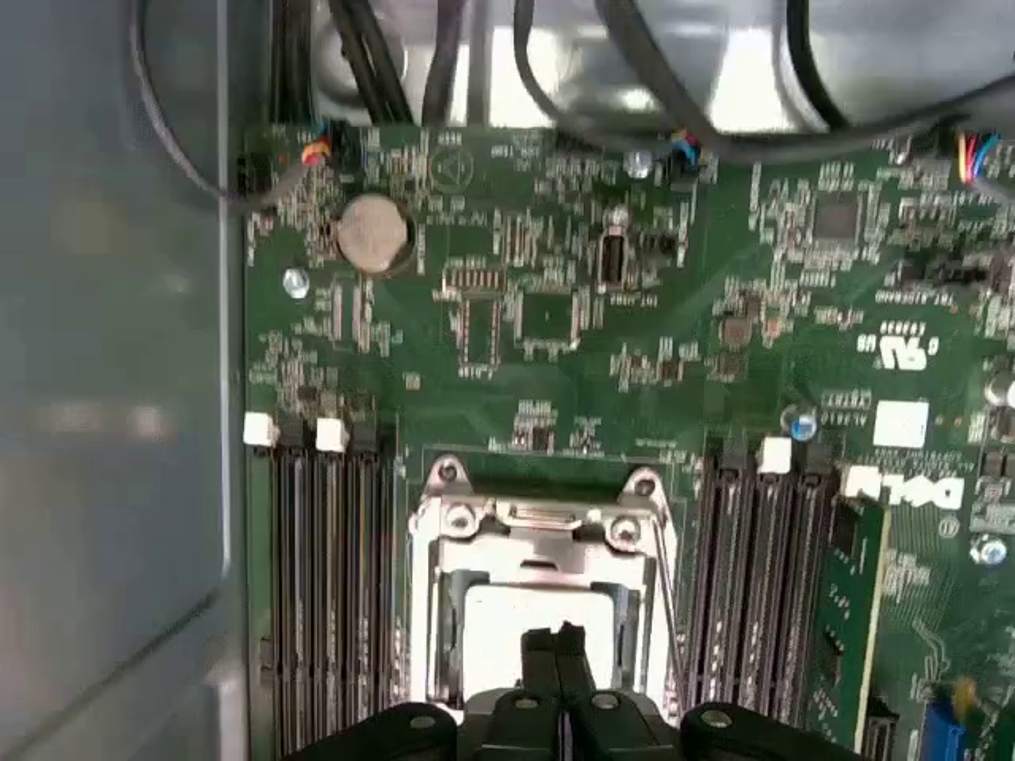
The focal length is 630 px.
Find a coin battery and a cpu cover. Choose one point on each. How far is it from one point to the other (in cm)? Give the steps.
Coin battery: at (373, 233), depth ≈ 17.0 cm
Cpu cover: at (540, 533), depth ≈ 17.5 cm
Gap in the image plane ≈ 9.4 cm
Depth gap = 17.5 − 17.0 = 0.5 cm
Straight-line distance = √(gap in the image plane² + depth gap²) = √(9.4² + 0.5²) = 9.4 cm
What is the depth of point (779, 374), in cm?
16.9
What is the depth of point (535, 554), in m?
0.175
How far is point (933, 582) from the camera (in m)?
0.171
